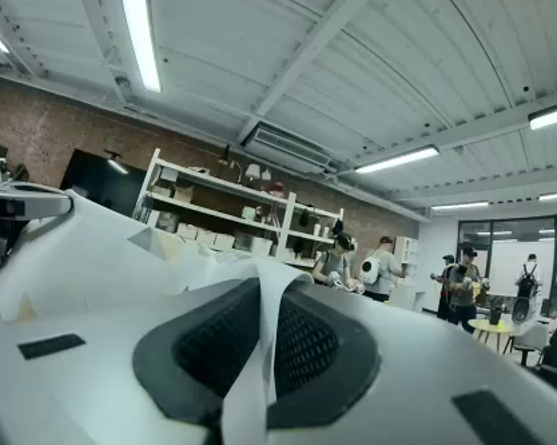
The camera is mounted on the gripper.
The z-distance from the camera to point (416, 55) is 1.11 m.
A string stretched from point (130, 95) to point (102, 78) would measure 0.53 m.
Point (418, 138) has a depth from the camera of 2.25 m.
The segment joining point (349, 199) and point (306, 213) has a length of 1.68 m.
